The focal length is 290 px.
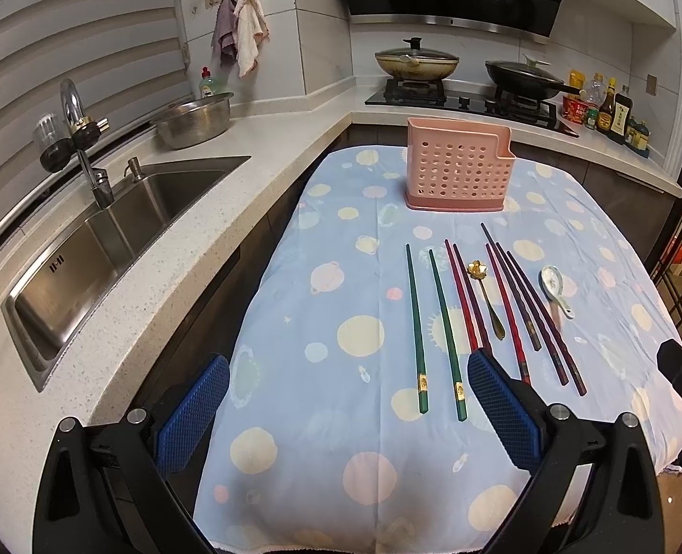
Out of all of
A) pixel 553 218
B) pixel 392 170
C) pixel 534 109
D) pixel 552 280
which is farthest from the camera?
pixel 534 109

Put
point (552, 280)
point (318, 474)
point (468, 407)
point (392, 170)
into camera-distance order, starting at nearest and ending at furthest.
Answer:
1. point (318, 474)
2. point (468, 407)
3. point (552, 280)
4. point (392, 170)

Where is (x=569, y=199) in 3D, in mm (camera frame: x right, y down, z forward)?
(508, -167, 488)

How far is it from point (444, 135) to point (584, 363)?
362mm

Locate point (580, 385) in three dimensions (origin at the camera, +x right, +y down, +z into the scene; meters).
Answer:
(0.261, 0.123, 0.223)

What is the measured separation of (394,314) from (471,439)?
164mm

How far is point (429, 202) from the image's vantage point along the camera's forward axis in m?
0.46

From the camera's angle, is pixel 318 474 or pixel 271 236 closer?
pixel 318 474

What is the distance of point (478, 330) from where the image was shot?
29.9cm

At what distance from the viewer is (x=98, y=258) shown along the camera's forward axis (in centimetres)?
54.6

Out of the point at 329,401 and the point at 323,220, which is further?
the point at 323,220

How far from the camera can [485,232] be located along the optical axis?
41.7 cm

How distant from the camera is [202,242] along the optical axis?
350 millimetres

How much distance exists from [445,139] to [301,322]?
1.067ft

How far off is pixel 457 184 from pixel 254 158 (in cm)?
39.7

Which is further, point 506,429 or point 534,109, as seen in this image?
point 534,109

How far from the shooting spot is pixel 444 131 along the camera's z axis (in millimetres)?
367

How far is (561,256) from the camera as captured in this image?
0.37 m

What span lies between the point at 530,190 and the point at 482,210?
182mm

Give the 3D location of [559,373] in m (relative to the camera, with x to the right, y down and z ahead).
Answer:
(0.238, 0.109, 0.241)

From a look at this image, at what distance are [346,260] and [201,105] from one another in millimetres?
816

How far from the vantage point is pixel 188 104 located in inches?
29.48

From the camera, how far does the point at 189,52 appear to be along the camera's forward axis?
718mm
